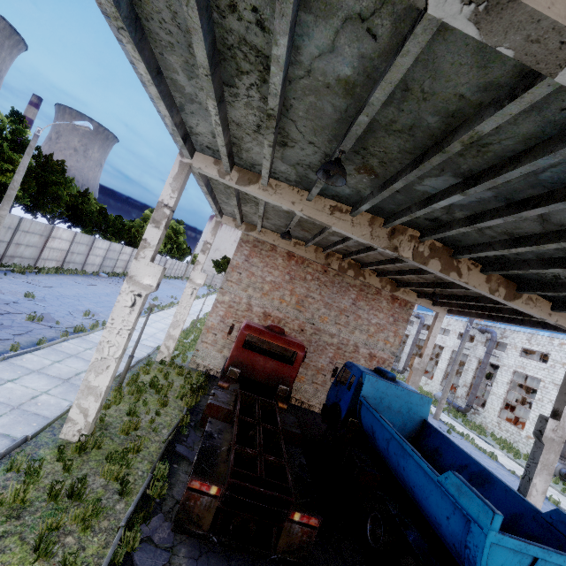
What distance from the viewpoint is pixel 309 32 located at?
315cm

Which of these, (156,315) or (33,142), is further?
(156,315)

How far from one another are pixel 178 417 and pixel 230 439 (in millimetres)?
3652

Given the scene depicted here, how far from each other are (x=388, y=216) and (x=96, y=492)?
944 cm

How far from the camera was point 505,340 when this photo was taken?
31484 millimetres

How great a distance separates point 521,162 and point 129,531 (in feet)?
29.6

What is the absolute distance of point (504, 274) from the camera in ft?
27.2

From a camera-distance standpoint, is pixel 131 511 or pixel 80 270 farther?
pixel 80 270

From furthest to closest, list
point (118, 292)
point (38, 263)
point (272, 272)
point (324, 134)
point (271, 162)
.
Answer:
1. point (118, 292)
2. point (38, 263)
3. point (272, 272)
4. point (271, 162)
5. point (324, 134)

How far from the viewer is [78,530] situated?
5082 mm

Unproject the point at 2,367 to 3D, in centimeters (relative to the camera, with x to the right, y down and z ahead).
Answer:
(-878, 264, 885)

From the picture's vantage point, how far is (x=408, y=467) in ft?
23.4

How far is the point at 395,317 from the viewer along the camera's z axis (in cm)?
1611

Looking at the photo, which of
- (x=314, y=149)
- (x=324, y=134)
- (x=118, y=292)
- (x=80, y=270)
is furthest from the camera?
(x=80, y=270)

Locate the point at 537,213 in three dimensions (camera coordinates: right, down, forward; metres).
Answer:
(4.30, -1.17, 4.79)

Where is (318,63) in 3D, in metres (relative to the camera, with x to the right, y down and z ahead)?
(0.45, -2.73, 3.52)

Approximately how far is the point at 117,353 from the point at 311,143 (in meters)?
6.76

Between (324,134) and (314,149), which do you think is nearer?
(324,134)

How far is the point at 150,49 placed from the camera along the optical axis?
4.14 m

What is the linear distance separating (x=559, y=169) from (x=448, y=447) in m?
8.75

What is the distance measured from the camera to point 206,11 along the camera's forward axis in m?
3.16

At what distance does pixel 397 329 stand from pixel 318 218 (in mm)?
10978

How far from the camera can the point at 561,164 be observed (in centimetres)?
393
